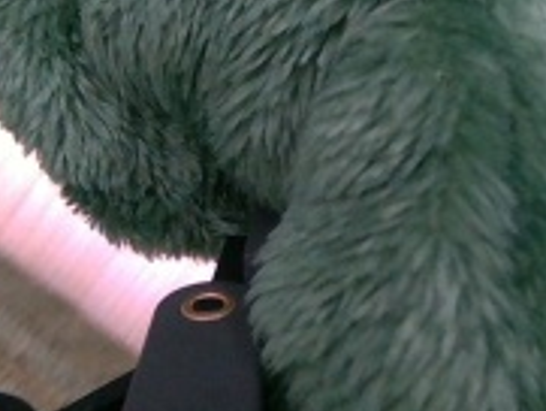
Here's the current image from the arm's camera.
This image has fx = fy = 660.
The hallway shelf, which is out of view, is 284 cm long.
Query: Camera distance of point (107, 312)? No need to be exact. Reply in plain English.
Result: Close to 11 inches.
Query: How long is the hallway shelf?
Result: The hallway shelf is 284 cm long.
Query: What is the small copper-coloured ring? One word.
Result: Eyelet
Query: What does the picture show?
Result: A close-up of fluffy dark green fabric beside a black piece with a copper-coloured eyelet, with a bright pinkish-white ridged surface behind.
Query: What's the extra depth of point (173, 161) beyond the spot @ (423, 101)? No need to be exact. Reply in plain English.
Result: I'd say 1 inch.
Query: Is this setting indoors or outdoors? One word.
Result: Indoors
Query: i need the depth for point (82, 161)
No need to be exact. Reply in plain English.
Result: Point (82, 161) sits about 4 inches away.
Query: Estimate the camera's range to point (279, 364). No need to be exact. Reply in plain English.
Result: The depth is 3 inches.
